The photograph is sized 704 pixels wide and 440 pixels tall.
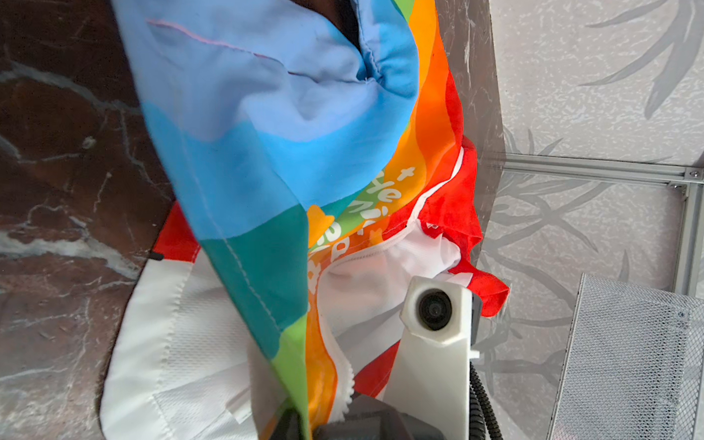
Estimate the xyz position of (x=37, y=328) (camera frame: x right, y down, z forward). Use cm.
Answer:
(-11.8, 3.8, 11.9)

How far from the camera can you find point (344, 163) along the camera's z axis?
0.645 ft

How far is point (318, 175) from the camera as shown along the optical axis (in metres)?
0.19

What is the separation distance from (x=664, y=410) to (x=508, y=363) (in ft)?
0.85

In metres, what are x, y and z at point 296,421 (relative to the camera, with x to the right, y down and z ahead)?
(-0.015, 0.050, 0.085)

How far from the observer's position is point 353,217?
23.3 cm

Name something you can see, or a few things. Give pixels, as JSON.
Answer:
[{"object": "jacket", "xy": [252, 146]}]

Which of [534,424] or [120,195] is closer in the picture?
[120,195]

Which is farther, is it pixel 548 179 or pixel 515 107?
pixel 548 179

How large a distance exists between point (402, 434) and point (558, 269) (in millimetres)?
842

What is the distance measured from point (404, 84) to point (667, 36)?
548 mm

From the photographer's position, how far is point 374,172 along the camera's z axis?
0.21 meters

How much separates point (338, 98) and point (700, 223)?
0.86m

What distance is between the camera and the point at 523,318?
77.3 cm

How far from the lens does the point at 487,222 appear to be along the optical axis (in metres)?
0.79

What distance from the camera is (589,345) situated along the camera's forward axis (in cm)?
69.0

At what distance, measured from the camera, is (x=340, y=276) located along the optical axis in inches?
10.05

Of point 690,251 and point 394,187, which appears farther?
point 690,251
